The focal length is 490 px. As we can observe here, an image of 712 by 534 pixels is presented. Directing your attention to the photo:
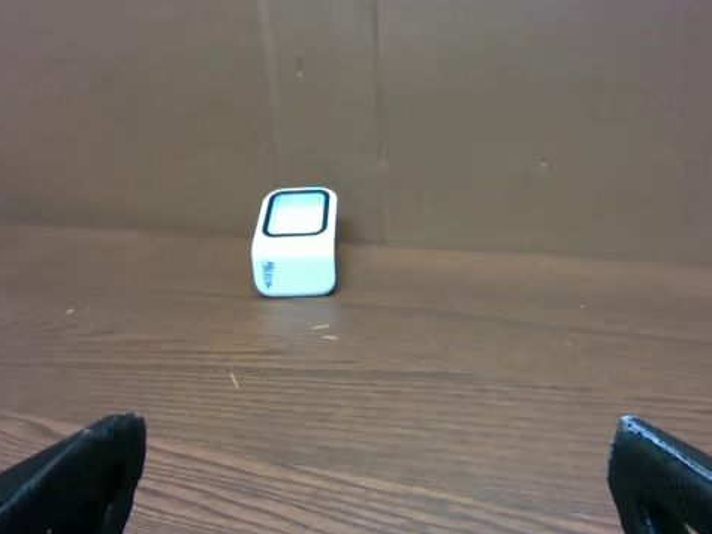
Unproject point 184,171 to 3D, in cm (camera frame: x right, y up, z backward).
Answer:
(-25.1, 14.1, -72.0)

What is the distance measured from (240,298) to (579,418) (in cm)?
36.5

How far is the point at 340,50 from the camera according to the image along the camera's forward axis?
0.58m

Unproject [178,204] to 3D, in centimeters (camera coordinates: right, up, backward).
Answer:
(-26.9, 9.6, -74.6)

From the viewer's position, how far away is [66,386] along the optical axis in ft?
1.39

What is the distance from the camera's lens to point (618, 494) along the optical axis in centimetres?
9.0

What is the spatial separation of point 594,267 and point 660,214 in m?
0.09

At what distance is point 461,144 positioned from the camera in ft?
1.91

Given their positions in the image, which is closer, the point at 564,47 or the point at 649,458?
the point at 649,458

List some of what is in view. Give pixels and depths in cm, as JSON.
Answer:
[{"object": "cardboard wall", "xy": [572, 118], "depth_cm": 53.4}]

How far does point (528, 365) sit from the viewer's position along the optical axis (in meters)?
0.41

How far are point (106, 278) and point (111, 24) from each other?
1.132 feet

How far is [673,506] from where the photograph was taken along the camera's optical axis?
0.242ft

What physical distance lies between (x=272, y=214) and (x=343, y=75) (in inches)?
7.59

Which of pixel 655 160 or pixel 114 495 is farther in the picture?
pixel 655 160

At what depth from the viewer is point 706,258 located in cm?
54.6

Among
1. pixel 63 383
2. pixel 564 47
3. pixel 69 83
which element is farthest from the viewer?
pixel 69 83

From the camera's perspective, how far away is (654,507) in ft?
0.26
